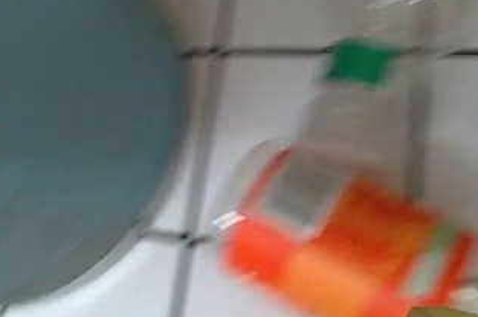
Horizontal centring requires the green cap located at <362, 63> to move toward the left.
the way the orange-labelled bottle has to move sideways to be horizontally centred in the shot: left.
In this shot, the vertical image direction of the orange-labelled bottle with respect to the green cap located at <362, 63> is down.
